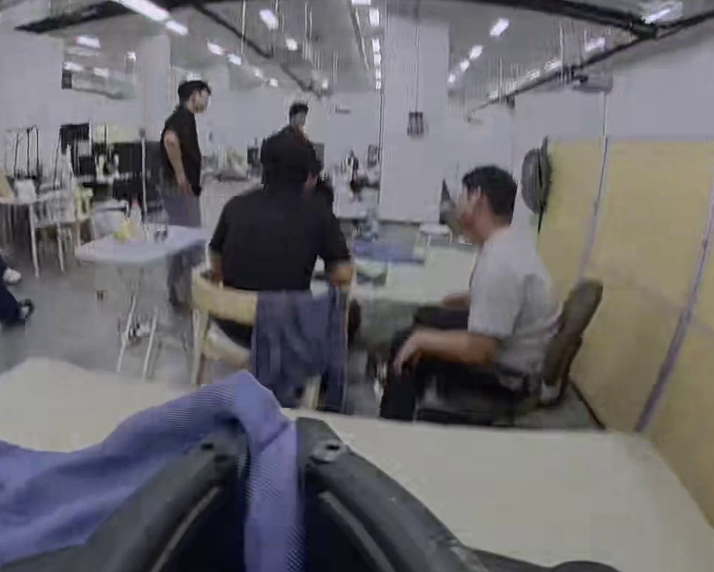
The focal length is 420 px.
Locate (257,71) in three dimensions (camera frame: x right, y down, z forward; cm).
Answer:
(-170.0, -385.4, 669.7)

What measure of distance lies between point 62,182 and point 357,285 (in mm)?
4444

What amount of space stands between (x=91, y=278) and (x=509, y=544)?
3.779 meters

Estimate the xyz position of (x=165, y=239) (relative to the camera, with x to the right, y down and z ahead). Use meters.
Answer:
(-0.925, -0.217, 1.872)

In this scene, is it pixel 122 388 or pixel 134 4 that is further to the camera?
pixel 134 4

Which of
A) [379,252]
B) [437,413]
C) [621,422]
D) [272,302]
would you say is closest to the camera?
[272,302]

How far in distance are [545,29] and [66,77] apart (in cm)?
858.5

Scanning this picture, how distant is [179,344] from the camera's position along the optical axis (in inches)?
89.42

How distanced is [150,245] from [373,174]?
5.741 metres

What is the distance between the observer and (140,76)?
634.0 centimetres

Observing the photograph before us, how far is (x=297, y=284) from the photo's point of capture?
1477 millimetres

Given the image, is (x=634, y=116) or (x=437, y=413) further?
(x=634, y=116)

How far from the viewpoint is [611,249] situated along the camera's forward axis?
1.993 m

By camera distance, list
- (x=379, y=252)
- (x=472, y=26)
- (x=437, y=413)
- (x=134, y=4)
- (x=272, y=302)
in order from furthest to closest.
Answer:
(x=472, y=26), (x=134, y=4), (x=379, y=252), (x=437, y=413), (x=272, y=302)

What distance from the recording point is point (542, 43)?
21.415ft

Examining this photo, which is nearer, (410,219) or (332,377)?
(332,377)

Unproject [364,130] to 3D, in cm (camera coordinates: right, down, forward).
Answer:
(18.0, -267.5, 693.2)

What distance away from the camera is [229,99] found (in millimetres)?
6828

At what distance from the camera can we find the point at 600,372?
1936 mm

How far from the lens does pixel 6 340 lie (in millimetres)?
2048

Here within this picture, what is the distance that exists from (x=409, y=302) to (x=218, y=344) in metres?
0.943

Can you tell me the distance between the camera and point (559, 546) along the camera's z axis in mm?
717

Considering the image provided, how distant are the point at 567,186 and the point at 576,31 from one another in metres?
6.205
